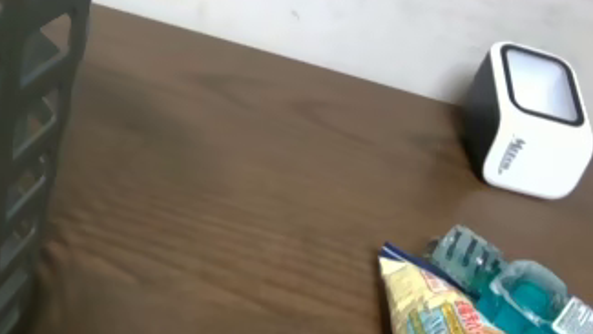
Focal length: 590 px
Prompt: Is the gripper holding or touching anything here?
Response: Nothing that can be seen

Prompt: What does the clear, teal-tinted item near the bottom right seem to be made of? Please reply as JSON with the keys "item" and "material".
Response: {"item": "clear, teal-tinted item", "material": "plastic"}

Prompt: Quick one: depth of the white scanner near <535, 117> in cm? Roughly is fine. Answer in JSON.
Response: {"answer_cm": 49}

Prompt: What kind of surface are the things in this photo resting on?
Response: A brown wood-grain tabletop

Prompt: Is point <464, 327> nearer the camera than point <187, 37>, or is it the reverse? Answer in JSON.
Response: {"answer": "point <464, 327>"}

